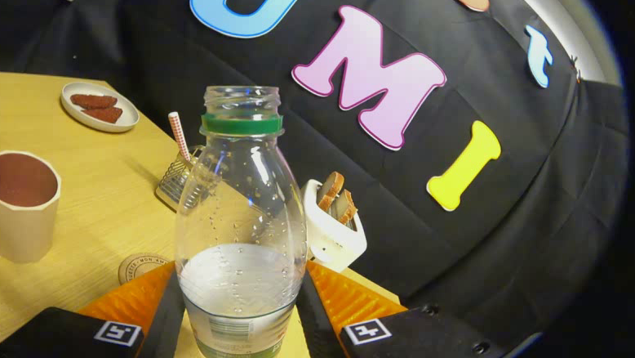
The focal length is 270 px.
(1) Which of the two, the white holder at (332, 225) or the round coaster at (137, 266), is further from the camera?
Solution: It's the white holder.
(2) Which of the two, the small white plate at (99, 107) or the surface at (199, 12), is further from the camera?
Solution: It's the surface at (199, 12).
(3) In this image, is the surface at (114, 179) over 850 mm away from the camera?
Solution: No.
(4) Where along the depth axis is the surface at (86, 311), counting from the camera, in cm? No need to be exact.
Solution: 6 cm.
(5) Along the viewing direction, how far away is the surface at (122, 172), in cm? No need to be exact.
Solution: Roughly 39 cm from the viewpoint.
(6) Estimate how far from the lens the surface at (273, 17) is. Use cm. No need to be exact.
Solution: 57 cm from the camera.
